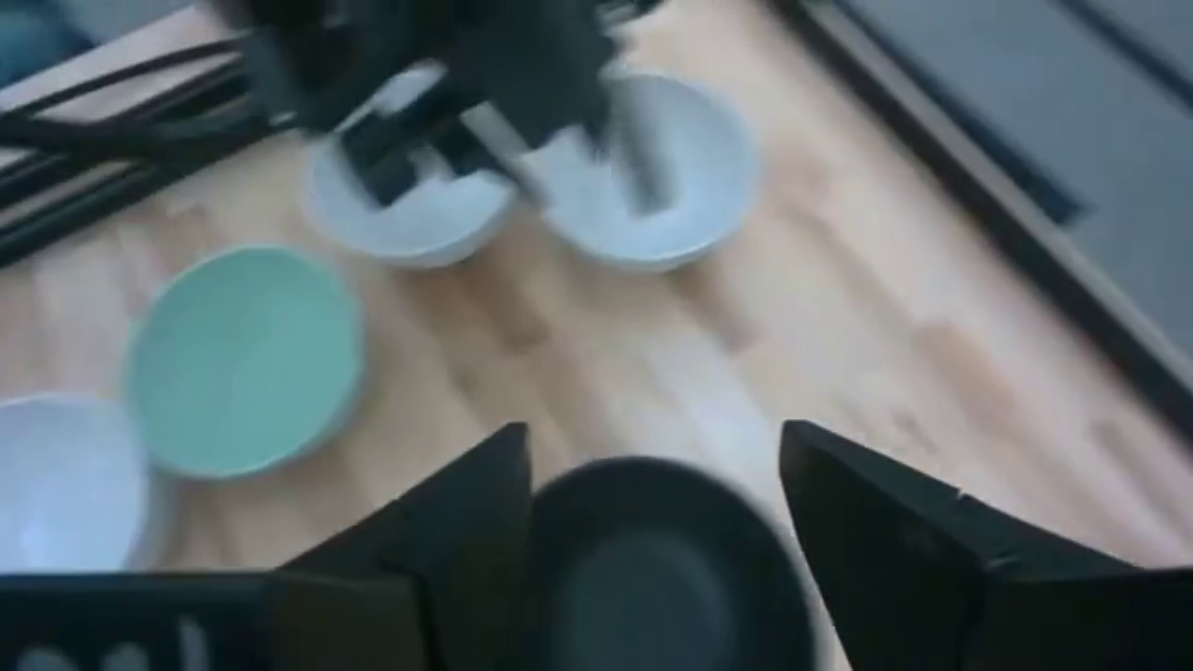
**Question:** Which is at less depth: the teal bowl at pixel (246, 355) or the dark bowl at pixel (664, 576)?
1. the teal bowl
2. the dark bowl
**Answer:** 2. the dark bowl

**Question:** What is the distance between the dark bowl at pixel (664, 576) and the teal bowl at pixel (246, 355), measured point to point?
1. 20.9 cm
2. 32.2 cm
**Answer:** 2. 32.2 cm

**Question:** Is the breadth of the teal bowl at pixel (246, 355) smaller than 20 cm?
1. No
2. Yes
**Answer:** 2. Yes

